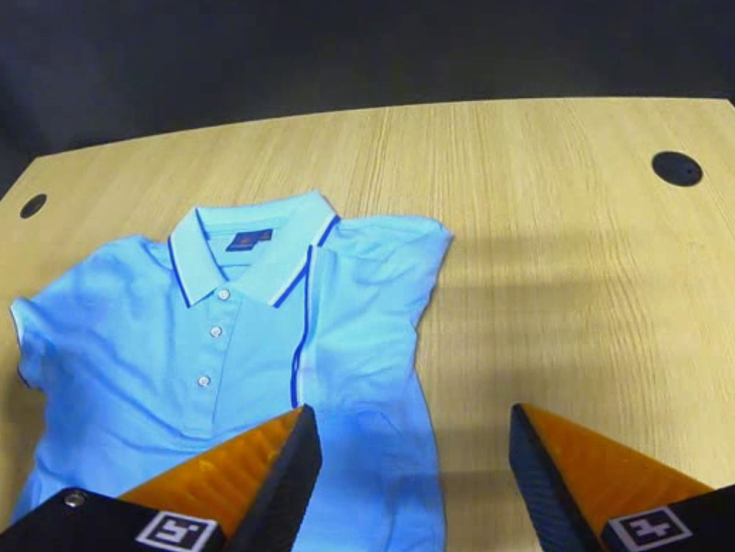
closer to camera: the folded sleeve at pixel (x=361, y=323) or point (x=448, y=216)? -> The folded sleeve at pixel (x=361, y=323)
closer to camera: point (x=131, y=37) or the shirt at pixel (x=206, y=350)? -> The shirt at pixel (x=206, y=350)
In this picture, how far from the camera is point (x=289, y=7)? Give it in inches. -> 14.4 inches
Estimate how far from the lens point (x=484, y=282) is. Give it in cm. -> 33.2 centimeters
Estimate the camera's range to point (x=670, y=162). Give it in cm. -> 35.7 centimeters
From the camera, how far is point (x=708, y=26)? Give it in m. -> 0.297 meters
